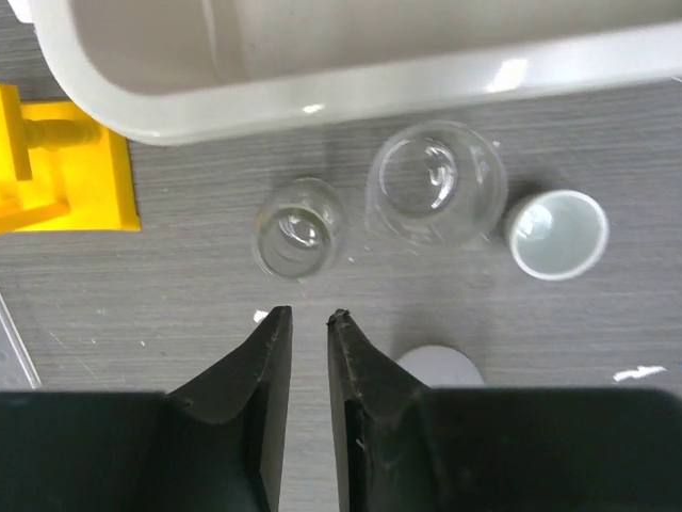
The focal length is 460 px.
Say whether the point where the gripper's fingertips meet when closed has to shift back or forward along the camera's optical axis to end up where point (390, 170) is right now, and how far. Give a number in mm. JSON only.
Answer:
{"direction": "forward", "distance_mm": 116}

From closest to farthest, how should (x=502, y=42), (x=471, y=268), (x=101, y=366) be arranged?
(x=502, y=42)
(x=471, y=268)
(x=101, y=366)

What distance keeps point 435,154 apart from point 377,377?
196mm

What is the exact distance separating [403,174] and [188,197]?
12.8 cm

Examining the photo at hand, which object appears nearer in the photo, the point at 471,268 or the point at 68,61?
the point at 68,61

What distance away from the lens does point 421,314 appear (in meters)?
0.28

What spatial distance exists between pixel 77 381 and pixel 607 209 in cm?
35.3

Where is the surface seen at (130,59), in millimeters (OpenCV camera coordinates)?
(-65, -61, 138)

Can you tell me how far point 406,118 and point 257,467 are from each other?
222 millimetres

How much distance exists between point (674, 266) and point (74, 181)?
0.35 m

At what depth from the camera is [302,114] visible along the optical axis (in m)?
0.12

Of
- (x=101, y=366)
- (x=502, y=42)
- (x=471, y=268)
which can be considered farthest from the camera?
(x=101, y=366)

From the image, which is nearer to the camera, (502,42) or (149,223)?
(502,42)

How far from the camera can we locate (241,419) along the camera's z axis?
0.06m

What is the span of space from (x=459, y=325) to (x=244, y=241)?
141 millimetres

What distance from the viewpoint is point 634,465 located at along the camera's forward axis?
3.2cm

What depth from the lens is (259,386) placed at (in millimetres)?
82

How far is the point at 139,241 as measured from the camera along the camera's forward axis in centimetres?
28.1

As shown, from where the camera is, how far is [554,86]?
0.11 metres

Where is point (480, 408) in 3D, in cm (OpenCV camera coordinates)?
(1.0, 1.1, 3.4)

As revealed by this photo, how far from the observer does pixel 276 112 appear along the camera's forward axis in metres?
0.12

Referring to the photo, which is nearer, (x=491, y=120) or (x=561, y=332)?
(x=491, y=120)

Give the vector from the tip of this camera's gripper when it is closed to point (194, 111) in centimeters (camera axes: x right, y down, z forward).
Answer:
(-2.7, -5.7, -3.1)

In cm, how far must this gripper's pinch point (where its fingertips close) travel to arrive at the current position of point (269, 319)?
2.2

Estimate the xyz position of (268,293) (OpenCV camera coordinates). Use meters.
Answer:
(-0.046, 0.024, 0.286)

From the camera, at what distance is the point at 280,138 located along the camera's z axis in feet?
0.86

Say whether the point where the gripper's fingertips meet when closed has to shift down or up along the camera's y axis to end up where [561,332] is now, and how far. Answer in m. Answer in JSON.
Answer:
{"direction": "down", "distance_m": 0.026}
